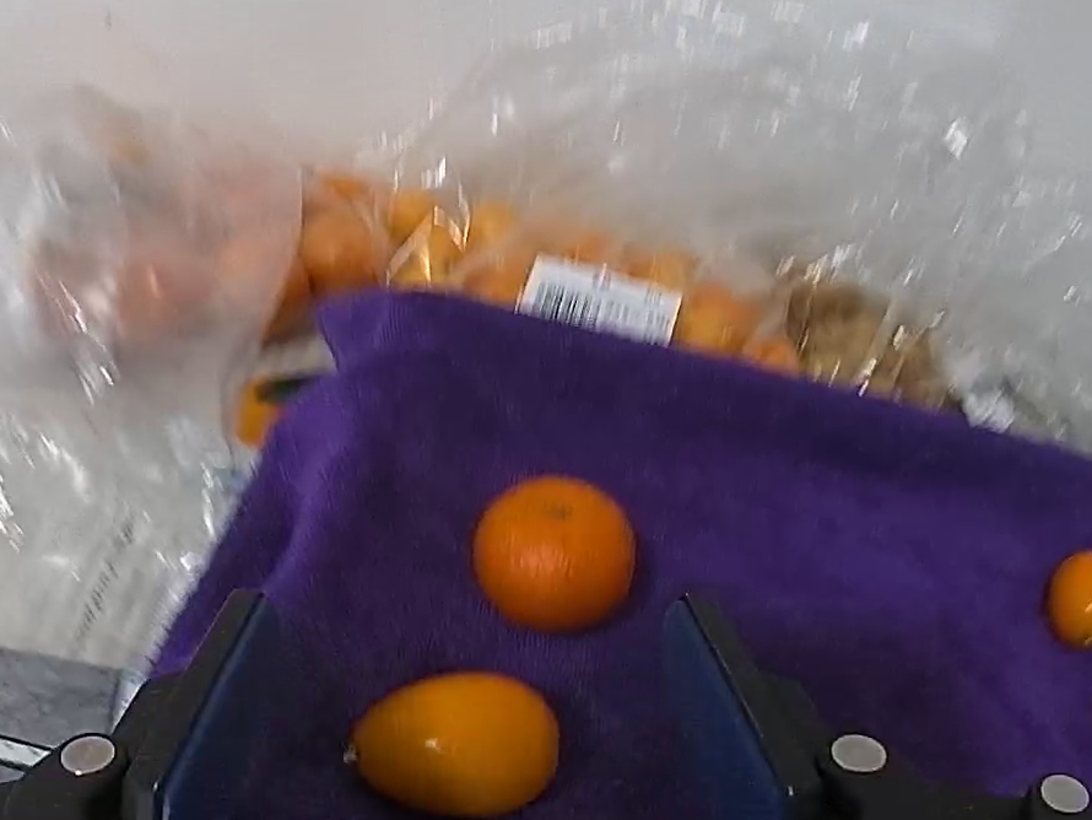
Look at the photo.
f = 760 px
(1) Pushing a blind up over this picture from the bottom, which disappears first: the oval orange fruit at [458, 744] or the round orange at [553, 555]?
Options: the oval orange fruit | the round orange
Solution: the oval orange fruit
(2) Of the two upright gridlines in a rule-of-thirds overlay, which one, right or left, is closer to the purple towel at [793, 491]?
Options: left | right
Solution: right
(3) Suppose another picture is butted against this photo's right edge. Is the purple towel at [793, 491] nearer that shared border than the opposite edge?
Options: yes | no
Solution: yes
